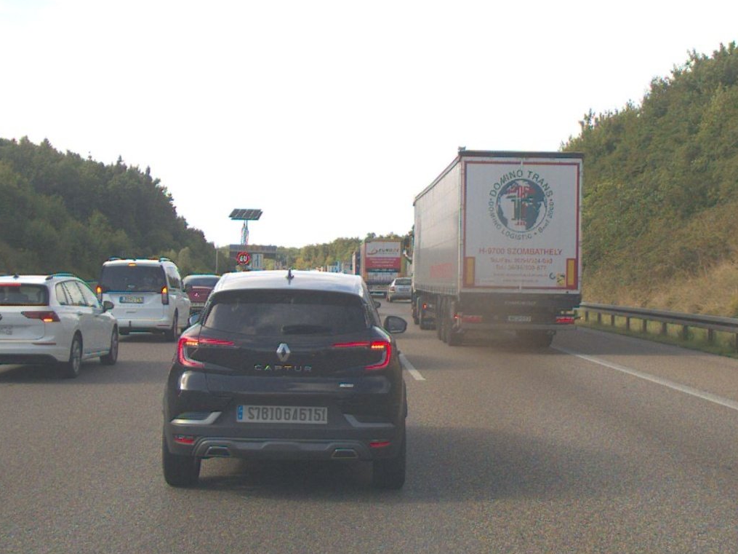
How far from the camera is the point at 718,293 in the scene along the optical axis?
128 feet

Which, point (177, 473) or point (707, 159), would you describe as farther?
point (707, 159)

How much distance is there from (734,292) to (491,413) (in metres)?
26.3

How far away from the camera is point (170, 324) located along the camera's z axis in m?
26.5

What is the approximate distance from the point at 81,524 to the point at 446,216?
2071 centimetres

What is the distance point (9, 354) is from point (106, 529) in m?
9.66

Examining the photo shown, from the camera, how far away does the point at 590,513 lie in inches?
310

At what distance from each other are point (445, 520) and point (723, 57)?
2903 inches

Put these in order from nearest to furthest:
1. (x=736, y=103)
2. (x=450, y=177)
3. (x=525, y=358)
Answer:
(x=525, y=358) < (x=450, y=177) < (x=736, y=103)

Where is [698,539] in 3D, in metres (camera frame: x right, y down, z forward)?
(2.01, 1.53, 7.18)

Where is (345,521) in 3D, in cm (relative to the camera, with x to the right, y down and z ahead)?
(-15, 150, 758)

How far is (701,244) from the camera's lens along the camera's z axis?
4450 centimetres

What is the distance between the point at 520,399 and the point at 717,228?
3219 centimetres

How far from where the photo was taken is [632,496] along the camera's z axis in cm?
860

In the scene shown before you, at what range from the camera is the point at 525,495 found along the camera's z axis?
8469 mm

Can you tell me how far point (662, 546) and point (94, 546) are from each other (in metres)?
3.35

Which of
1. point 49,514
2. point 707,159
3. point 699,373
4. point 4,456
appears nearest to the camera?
point 49,514

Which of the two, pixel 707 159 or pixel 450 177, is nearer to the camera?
pixel 450 177

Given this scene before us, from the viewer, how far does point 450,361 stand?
2188cm

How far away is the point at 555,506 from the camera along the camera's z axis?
8.03m

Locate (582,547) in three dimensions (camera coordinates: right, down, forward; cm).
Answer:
(127, 152, 698)

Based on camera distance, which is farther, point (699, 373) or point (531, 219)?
point (531, 219)

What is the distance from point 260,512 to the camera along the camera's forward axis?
25.5 ft
